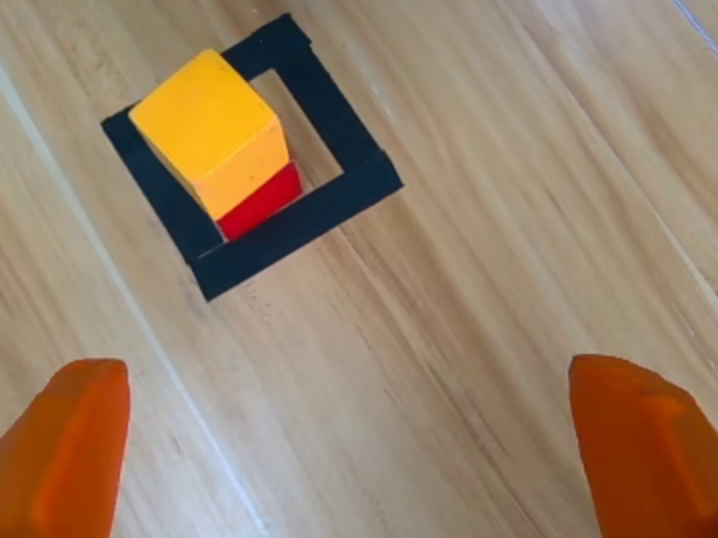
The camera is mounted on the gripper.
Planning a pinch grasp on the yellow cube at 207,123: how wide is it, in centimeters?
4.1 centimeters

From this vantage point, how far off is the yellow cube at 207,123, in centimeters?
27.6 centimeters

